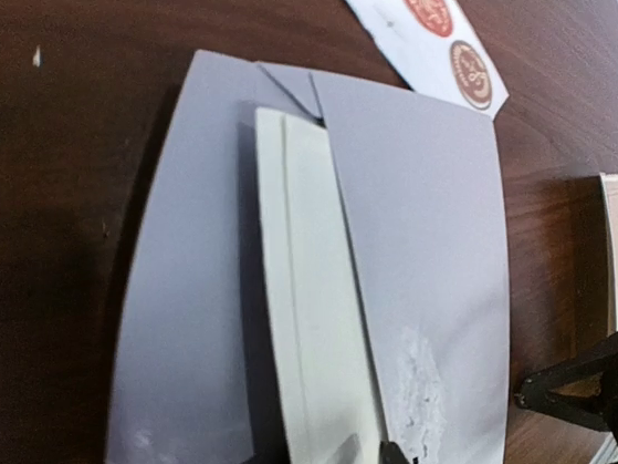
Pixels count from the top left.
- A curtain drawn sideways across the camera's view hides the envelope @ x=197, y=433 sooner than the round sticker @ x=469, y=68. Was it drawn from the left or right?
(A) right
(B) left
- B
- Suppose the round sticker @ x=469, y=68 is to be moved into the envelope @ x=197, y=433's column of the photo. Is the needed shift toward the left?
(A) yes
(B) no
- A
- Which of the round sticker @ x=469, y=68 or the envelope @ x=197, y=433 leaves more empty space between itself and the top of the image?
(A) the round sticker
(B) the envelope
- B
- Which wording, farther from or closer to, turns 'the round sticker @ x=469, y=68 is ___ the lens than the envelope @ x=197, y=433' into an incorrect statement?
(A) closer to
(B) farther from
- A
